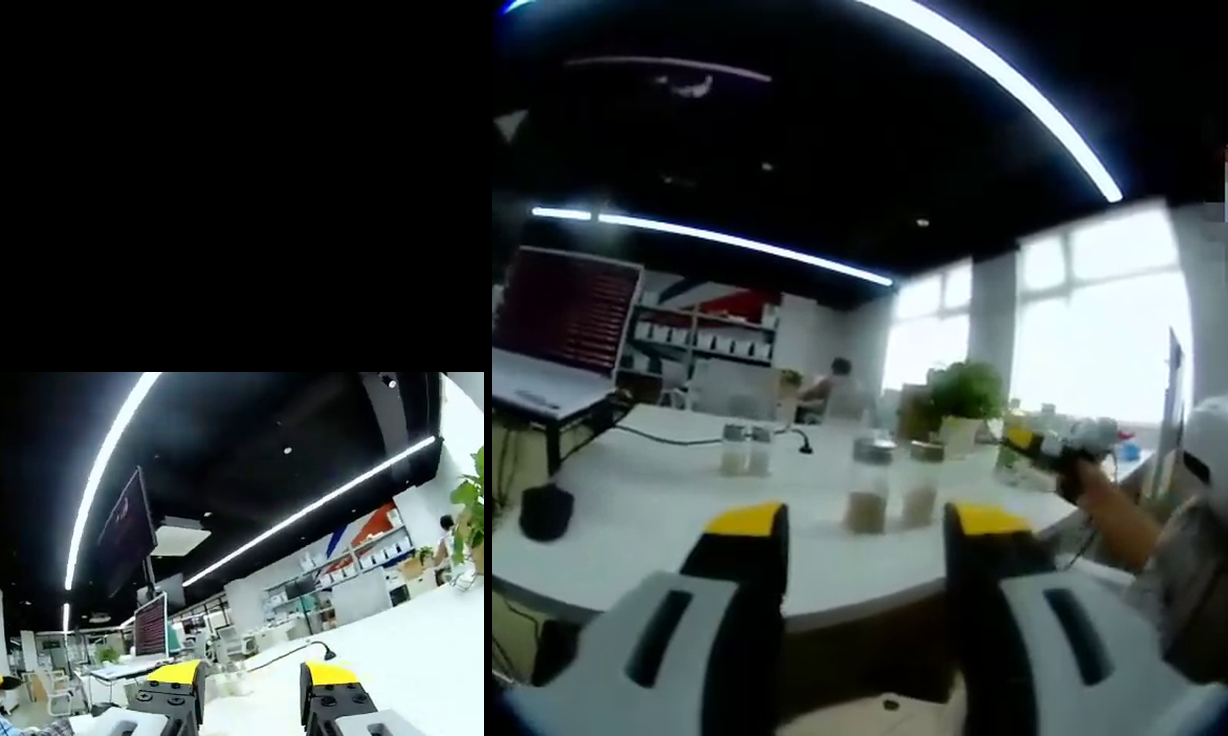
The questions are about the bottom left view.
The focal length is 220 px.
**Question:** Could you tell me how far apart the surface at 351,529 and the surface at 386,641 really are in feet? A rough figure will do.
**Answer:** 17 feet.

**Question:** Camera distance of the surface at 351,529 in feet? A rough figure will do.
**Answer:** 16 feet.

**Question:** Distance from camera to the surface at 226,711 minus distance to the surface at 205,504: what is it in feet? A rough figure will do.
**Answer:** -10 feet.

